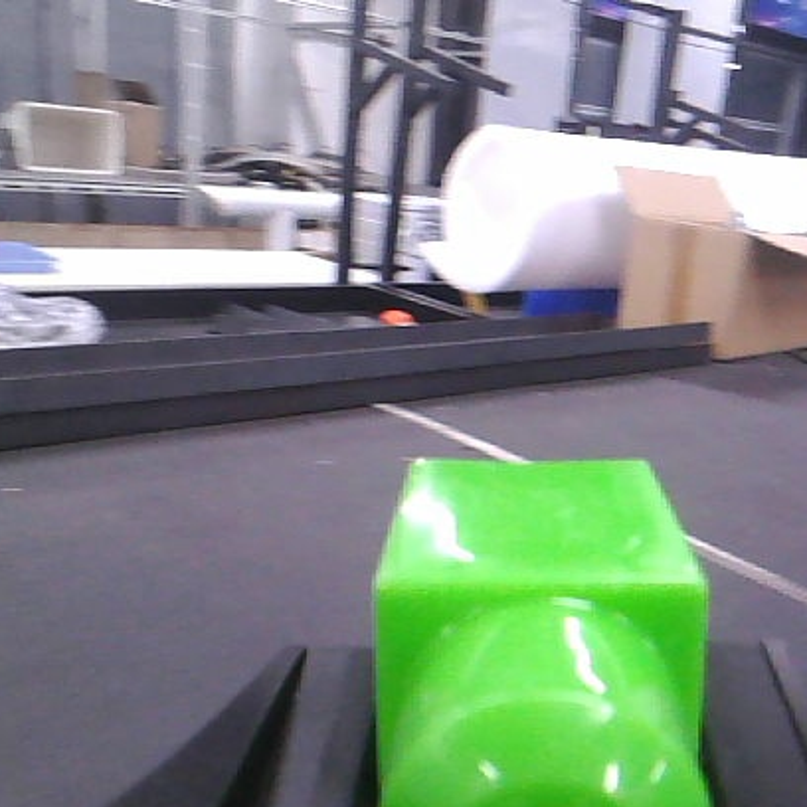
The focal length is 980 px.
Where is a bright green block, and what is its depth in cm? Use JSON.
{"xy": [544, 598], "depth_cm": 9.8}
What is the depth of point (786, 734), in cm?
10.2
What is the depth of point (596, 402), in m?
1.360
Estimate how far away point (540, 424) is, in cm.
127.5
